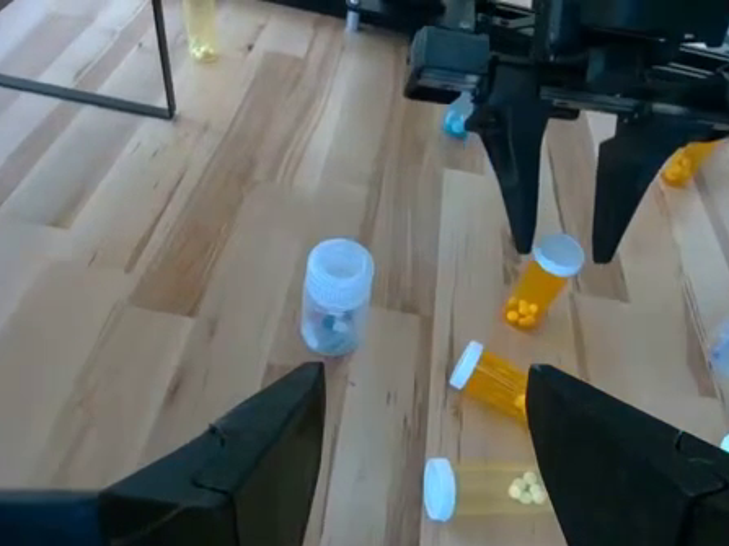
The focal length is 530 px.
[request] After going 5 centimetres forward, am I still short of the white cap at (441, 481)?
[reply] Yes
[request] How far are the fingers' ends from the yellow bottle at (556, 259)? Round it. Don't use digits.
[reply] Nineteen centimetres
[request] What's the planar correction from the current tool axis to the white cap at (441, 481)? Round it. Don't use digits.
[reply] Right: one centimetre; down: ten centimetres
